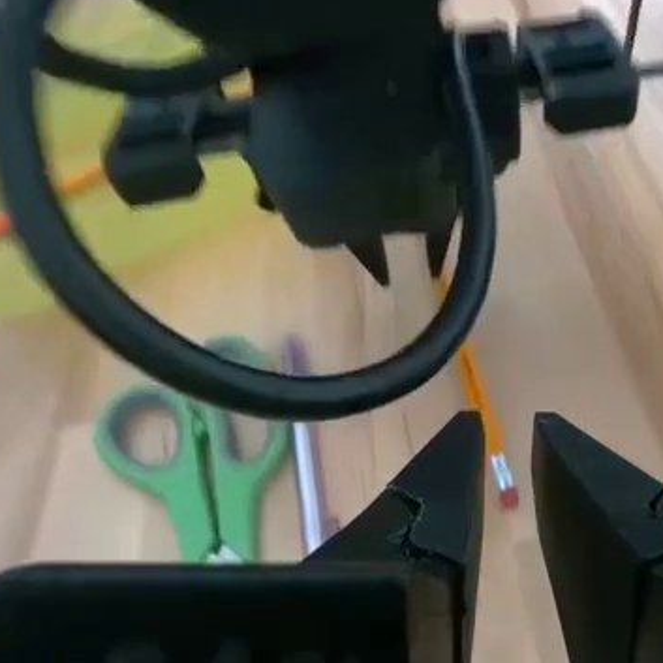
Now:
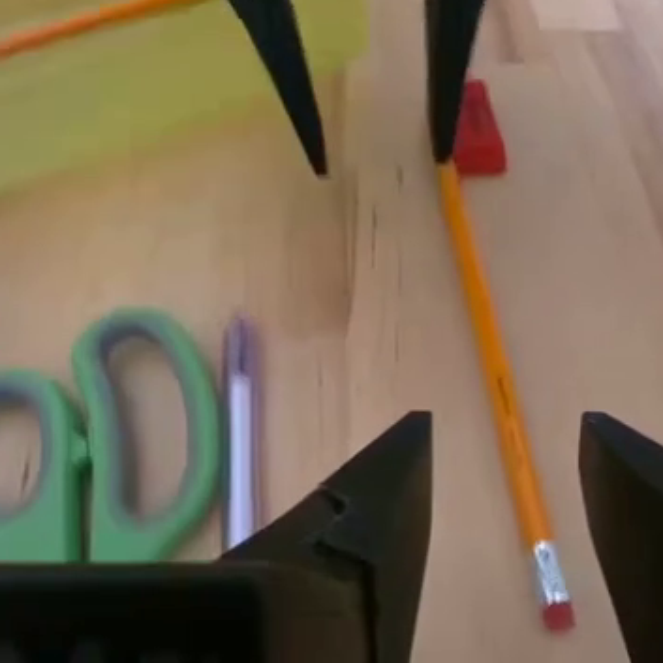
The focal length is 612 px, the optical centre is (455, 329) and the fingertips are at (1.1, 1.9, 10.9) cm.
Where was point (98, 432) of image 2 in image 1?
[209, 416]
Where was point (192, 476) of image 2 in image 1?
[271, 434]
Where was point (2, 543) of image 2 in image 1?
[162, 483]
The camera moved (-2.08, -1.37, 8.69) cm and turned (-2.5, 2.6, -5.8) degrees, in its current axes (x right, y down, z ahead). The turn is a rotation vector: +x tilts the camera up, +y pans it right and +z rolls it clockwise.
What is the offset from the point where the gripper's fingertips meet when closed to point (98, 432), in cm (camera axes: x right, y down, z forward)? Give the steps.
In image 1: (209, 416)
Lens distortion: small
With the camera's turn undone = (209, 416) rotated by (2.5, -2.6, 5.8) degrees = (171, 363)
Parallax in x = 171 − 98 = 73 px
Pixels from centre = 171 − 455 = -284 px
Depth = (focal length × move right − pixels from centre × move ahead) ÷ parallax = (612 × (-2.08) − (-284) × 8.69) ÷ 73 = (-1272.96 − (-2467.96)) ÷ 73 = 1195 ÷ 73 = 16.4 cm
Right of the camera = (x − centre x) × depth ÷ focal length = (98 − 455) × 16.4 ÷ 612 = -9.6 cm
Down from the camera = (y − centre y) × depth ÷ focal length = (432 − 329) × 16.4 ÷ 612 = 2.8 cm
From the fingertips = (right, down, depth) − fingertips = (-9.6, 2.8, 16.4) − (1.1, 1.9, 10.9) = (-10.7, 0.9, 5.5) cm
Between the fingers? no
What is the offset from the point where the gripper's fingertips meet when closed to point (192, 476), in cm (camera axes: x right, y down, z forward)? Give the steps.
In image 1: (271, 434)
Lens distortion: small
With the camera's turn undone = (271, 434) rotated by (2.5, -2.6, 5.8) degrees = (233, 387)
Parallax in y = 387 − 476 = -89 px
Pixels from centre = 387 − 329 = 58 px
Depth = (focal length × move down − pixels from centre × move ahead) ÷ parallax = (612 × (-1.37) − 58 × 8.69) ÷ (-89) = (-838.44 − 504.02) ÷ (-89) = -1342.46 ÷ (-89) = 15.1 cm
Right of the camera = (x − centre x) × depth ÷ focal length = (192 − 455) × 15.1 ÷ 612 = -6.5 cm
Down from the camera = (y − centre y) × depth ÷ focal length = (476 − 329) × 15.1 ÷ 612 = 3.6 cm
From the fingertips = (right, down, depth) − fingertips = (-6.5, 3.6, 15.1) − (1.1, 1.9, 10.9) = (-7.6, 1.7, 4.2) cm
Between the fingers? no
